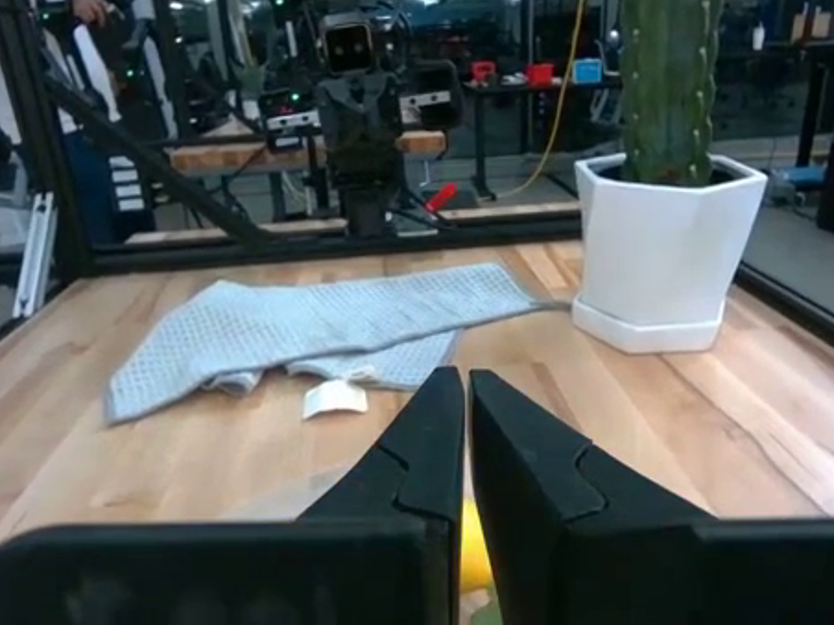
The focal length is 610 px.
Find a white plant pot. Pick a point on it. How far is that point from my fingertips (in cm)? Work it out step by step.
Where the fingertips would meet: pixel (480, 393), depth ≈ 10.9 cm
White plant pot: pixel (665, 231), depth ≈ 44.1 cm
Ahead = object depth − fingertip depth = 44.1 − 10.9 = 33.2 cm
Right of the fingertips ≈ 16.8 cm
Down from the fingertips ≈ -6.2 cm
Distance = √(ahead² + right² + down²) = √(33.2² + 16.8² + (-6.2)²) = 37.7 cm
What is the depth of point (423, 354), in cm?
50.1
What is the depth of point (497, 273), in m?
0.64
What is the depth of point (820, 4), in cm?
383.1
